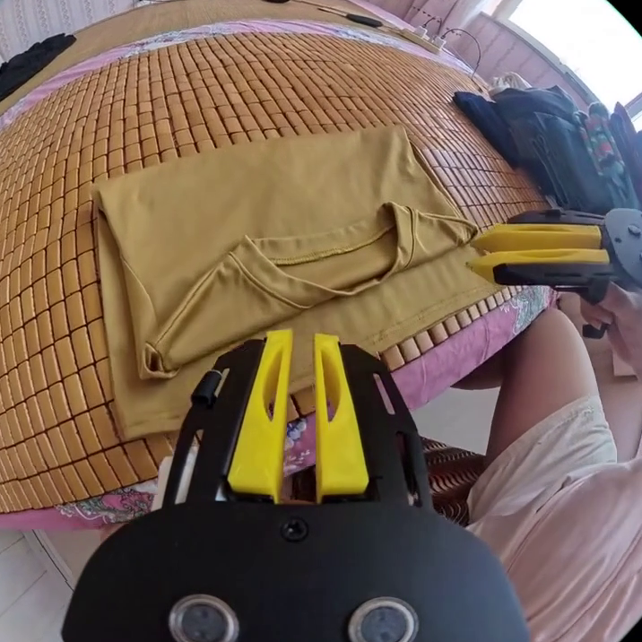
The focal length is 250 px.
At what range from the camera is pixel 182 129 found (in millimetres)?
250

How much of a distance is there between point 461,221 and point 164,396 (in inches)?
15.48

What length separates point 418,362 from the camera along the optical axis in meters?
0.256

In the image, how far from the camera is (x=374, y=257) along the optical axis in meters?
0.266

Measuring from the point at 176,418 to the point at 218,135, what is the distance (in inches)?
13.06

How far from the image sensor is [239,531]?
42 mm

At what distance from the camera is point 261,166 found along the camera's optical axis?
25.8 centimetres

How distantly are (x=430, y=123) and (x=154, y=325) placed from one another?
0.581m

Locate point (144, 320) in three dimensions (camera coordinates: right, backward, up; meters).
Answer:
(-0.152, -0.186, 0.002)

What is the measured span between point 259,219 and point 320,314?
0.379ft

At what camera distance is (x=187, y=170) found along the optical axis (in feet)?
0.767

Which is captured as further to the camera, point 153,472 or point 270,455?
point 153,472

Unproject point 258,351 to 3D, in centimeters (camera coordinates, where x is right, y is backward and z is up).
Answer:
(-2.6, -10.1, -1.3)

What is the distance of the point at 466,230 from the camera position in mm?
300

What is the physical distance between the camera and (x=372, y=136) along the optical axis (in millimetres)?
313

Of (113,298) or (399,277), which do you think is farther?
(399,277)

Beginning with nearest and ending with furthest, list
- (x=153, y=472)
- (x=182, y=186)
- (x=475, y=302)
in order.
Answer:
1. (x=153, y=472)
2. (x=182, y=186)
3. (x=475, y=302)

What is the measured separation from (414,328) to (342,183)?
0.622ft

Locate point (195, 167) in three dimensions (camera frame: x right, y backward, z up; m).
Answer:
(-0.140, -0.238, 0.178)

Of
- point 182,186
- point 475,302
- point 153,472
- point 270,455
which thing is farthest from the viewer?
point 475,302

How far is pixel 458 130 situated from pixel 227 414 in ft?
2.187

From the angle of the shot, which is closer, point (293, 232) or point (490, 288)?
point (293, 232)

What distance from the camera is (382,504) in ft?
0.161
